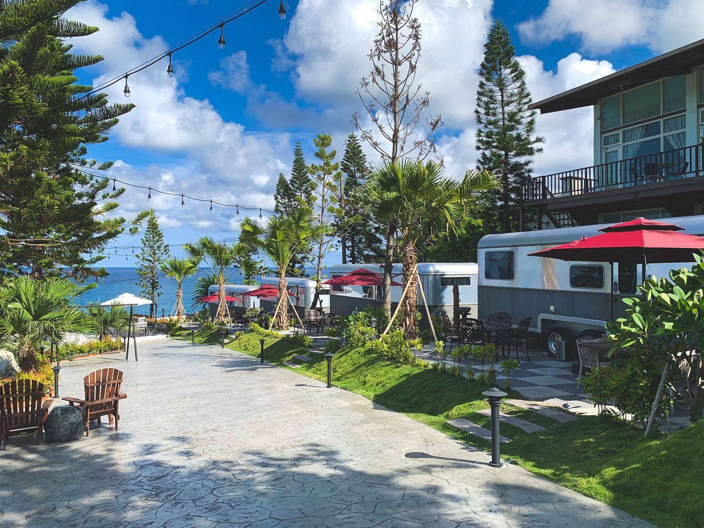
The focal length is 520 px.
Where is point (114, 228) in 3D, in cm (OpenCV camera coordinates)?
(-721, -107, 1563)

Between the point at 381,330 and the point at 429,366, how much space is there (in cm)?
323

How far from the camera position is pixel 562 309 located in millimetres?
12367

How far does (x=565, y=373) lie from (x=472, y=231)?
17.3 metres

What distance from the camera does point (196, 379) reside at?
13.3 m

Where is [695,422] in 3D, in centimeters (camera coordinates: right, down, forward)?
(381, 176, 571)

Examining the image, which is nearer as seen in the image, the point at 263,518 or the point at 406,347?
the point at 263,518

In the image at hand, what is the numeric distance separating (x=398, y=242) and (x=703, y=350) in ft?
45.9

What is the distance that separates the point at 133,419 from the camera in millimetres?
9164

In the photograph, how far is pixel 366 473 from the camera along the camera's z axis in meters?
6.01

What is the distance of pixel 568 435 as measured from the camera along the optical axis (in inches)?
265

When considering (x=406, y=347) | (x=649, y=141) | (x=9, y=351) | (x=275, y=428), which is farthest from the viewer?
(x=649, y=141)

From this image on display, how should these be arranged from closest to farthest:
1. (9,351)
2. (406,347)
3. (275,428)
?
(275,428) < (406,347) < (9,351)

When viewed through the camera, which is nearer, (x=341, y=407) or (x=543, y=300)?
(x=341, y=407)

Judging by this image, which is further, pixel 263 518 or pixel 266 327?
pixel 266 327

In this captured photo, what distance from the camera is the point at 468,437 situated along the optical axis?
729 cm

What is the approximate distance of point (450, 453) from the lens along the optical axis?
21.8 ft

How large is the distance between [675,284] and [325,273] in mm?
18774

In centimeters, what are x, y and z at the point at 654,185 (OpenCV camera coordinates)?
(906, -236, 1542)

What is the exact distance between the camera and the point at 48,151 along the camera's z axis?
419 inches

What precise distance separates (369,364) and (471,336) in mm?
2570

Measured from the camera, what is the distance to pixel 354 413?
29.7 feet

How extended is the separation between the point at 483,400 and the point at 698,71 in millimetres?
14616
